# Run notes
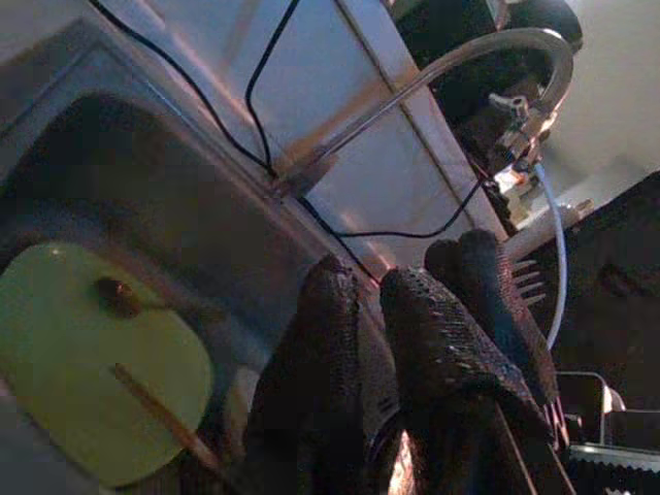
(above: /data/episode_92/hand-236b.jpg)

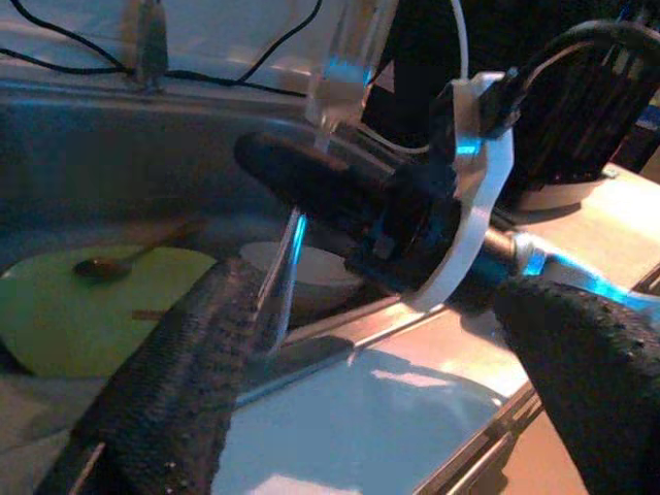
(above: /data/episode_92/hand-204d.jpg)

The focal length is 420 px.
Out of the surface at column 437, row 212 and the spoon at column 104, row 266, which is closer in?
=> the surface at column 437, row 212
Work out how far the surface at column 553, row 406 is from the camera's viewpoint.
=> ~8.1 centimeters
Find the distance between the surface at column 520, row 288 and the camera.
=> ~9.7 centimeters
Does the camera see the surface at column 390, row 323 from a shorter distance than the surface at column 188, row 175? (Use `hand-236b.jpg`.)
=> yes
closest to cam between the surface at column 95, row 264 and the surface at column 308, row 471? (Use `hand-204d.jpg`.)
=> the surface at column 308, row 471
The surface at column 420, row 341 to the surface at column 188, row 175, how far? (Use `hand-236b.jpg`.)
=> ~42.1 centimeters
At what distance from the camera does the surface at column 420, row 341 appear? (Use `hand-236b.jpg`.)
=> ~6.9 centimeters
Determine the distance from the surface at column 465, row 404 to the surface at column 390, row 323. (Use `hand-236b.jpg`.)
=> ~2.4 centimeters
